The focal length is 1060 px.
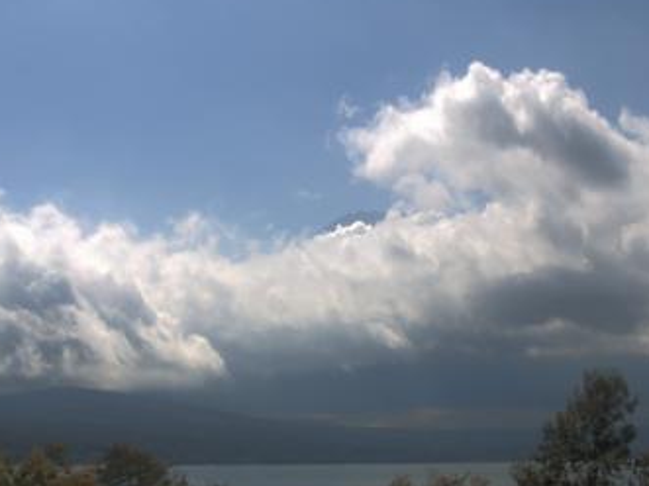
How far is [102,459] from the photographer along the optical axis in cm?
7259

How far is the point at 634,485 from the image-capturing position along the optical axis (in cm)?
3115

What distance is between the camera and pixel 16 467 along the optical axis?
92.7 feet

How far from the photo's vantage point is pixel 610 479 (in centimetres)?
3032

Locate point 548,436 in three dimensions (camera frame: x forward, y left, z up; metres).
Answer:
(30.46, -6.54, -5.66)

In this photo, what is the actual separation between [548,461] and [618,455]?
205 centimetres

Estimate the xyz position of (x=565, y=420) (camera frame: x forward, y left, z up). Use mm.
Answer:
(30223, -7001, -5163)

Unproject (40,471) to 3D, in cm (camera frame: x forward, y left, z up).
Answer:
(2665, 711, -574)

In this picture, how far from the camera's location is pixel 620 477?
100 feet

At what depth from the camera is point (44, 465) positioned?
27.7 meters

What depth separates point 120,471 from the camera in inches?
2652

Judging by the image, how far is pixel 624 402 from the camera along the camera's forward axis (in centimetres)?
3031

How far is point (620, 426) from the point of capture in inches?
1202
